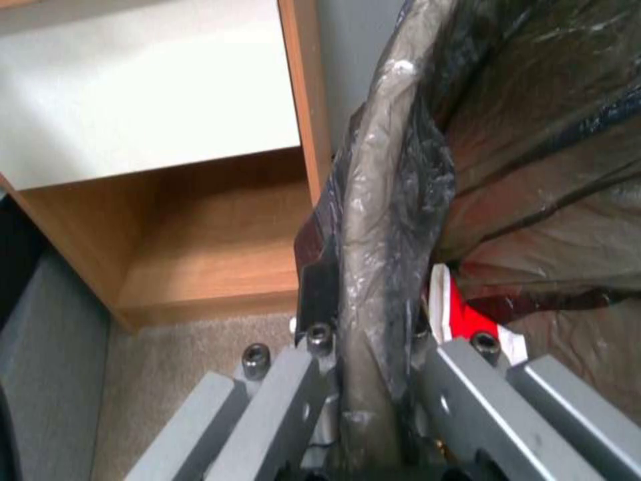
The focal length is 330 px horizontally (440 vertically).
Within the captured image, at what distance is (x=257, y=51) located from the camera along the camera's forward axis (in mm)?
336

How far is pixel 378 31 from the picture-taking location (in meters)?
0.583

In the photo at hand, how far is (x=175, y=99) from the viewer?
1.180 ft

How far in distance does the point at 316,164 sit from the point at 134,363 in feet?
1.496

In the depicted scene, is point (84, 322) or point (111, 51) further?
point (84, 322)

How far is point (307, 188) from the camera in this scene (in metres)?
0.698

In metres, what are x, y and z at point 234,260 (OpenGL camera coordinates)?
(-0.162, -0.027, -0.619)

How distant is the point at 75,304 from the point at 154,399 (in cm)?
18.6

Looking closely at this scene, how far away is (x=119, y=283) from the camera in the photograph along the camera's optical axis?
60.4cm

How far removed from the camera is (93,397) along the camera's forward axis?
1.840 feet

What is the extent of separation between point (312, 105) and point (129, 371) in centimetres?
49.9

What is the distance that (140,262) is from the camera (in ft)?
2.096

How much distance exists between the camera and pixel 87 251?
1.777ft

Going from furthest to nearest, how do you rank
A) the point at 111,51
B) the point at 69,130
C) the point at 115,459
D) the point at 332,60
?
the point at 332,60 > the point at 115,459 > the point at 69,130 > the point at 111,51

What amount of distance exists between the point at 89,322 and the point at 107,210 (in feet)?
0.517

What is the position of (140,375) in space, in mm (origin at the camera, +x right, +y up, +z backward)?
(-330, -183, -593)

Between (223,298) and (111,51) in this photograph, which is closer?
(111,51)

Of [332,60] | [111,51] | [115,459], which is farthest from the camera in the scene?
[332,60]

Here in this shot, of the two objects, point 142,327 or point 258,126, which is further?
point 142,327

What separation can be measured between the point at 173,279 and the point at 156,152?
0.260 m

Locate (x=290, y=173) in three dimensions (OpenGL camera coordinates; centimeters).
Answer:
(-6.6, 11.5, -73.3)

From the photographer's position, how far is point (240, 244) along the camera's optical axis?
639 millimetres

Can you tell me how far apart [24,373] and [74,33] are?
353 millimetres
